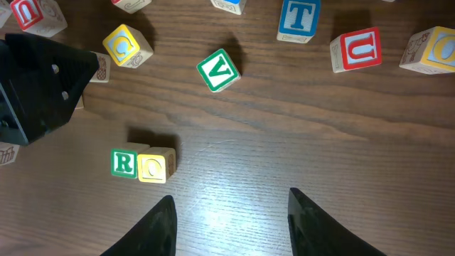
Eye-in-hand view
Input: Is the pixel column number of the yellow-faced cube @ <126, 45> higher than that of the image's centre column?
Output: No.
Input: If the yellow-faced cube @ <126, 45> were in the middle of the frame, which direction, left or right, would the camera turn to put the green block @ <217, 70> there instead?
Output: Right.
